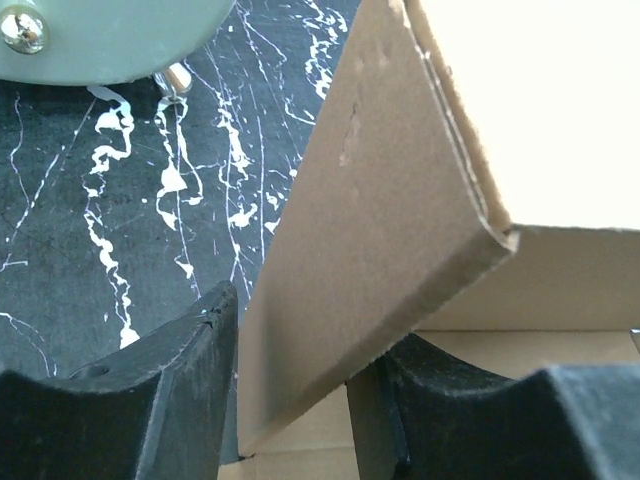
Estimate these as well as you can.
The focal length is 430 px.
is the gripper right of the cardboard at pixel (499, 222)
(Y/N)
N
